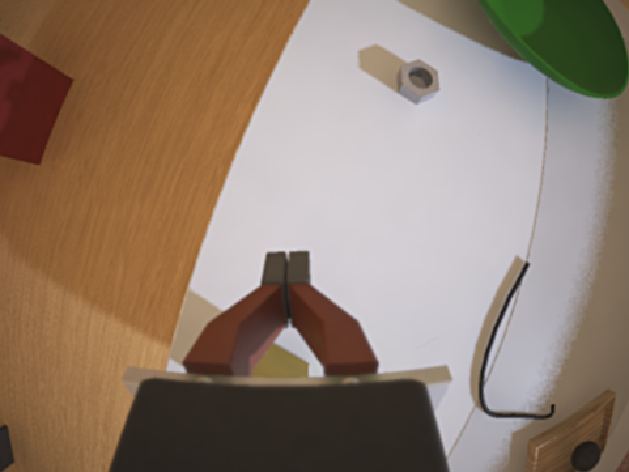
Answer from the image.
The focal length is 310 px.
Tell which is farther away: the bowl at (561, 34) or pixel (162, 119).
pixel (162, 119)
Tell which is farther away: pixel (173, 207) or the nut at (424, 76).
pixel (173, 207)
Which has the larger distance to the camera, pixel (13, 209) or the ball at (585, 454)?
pixel (13, 209)
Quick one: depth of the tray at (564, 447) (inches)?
7.4 inches
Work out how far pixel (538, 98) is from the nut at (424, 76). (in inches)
4.1 inches
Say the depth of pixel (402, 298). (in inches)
7.6 inches
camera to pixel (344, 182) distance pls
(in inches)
7.6 inches
